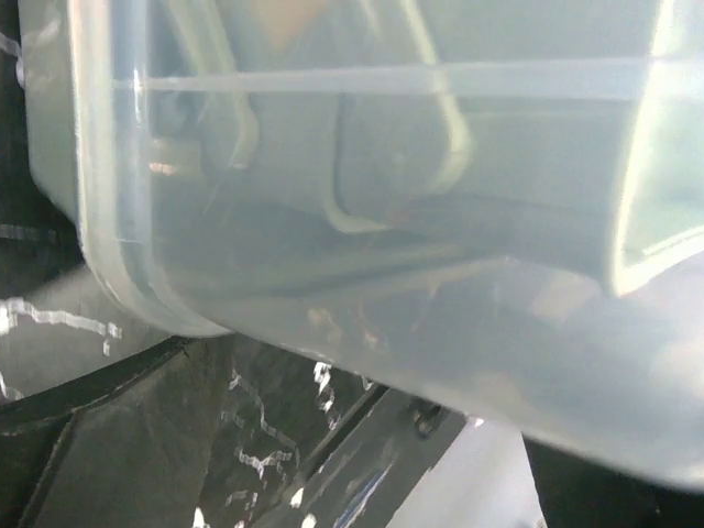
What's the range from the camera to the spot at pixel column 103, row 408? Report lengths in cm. 7.9
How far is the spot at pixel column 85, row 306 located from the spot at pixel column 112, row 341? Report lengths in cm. 2.1
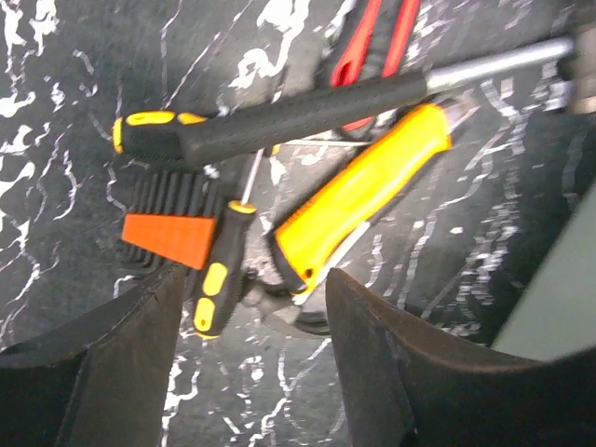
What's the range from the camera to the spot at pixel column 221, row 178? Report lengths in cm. 23.1
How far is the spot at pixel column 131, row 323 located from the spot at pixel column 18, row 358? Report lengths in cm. 2.8
